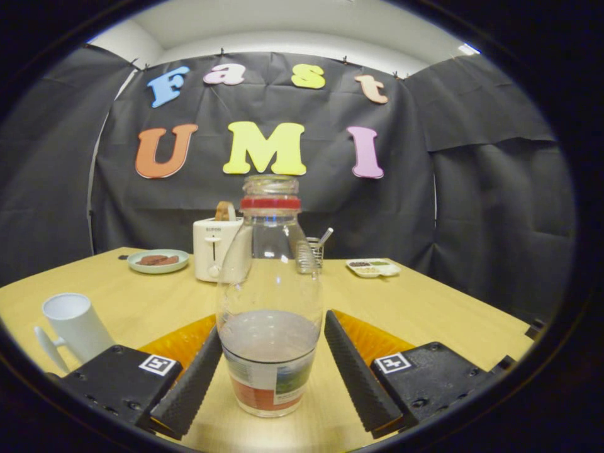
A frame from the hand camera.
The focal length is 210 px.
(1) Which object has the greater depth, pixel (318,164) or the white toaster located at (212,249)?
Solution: pixel (318,164)
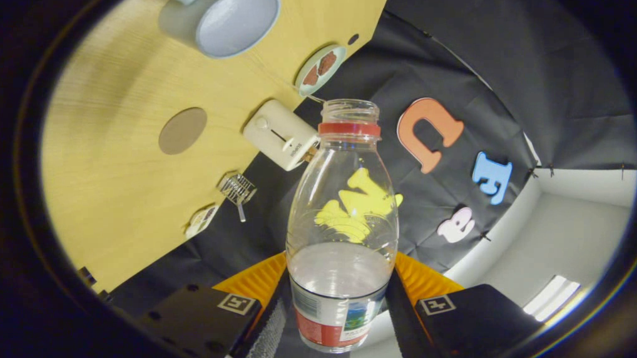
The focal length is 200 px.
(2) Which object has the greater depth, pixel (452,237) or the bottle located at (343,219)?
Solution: pixel (452,237)
